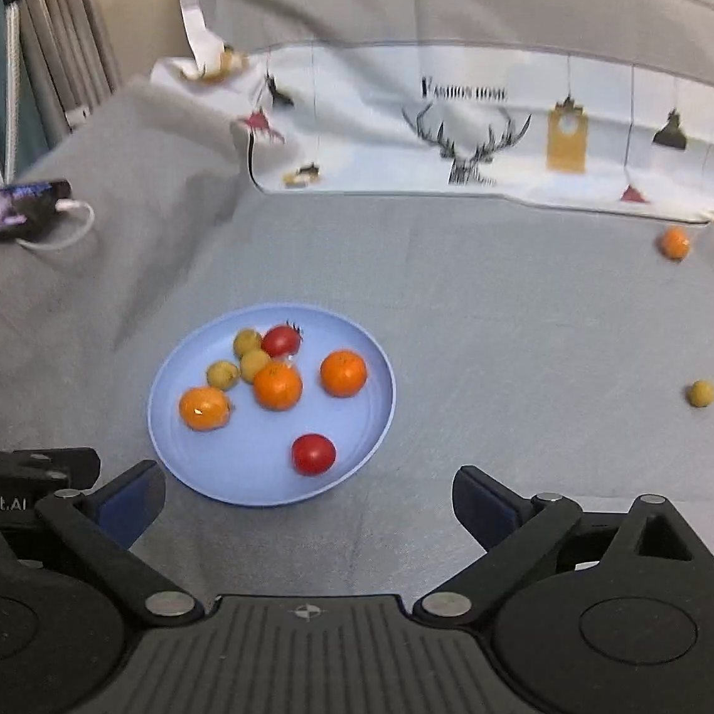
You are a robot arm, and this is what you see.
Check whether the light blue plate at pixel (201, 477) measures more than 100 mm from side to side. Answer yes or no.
Yes
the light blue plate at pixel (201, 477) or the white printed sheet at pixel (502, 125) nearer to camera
light blue plate
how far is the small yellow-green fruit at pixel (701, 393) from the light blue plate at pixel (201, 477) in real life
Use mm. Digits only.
449
